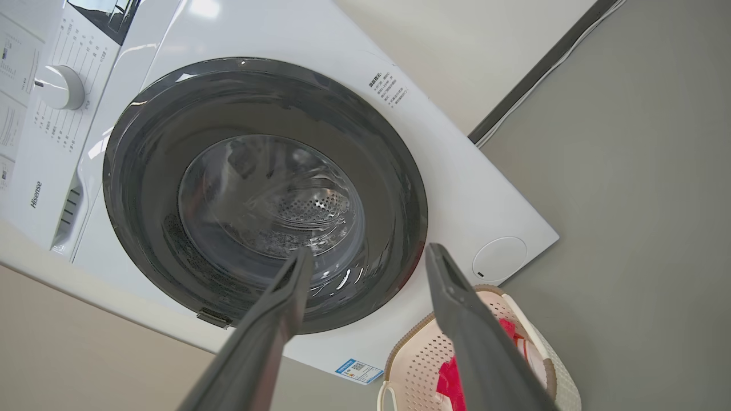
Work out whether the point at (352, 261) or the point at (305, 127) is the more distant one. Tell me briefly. Farther: the point at (352, 261)
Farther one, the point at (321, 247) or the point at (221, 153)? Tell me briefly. The point at (321, 247) is the more distant one.
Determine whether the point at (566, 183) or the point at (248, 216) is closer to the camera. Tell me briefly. The closer one is the point at (248, 216).
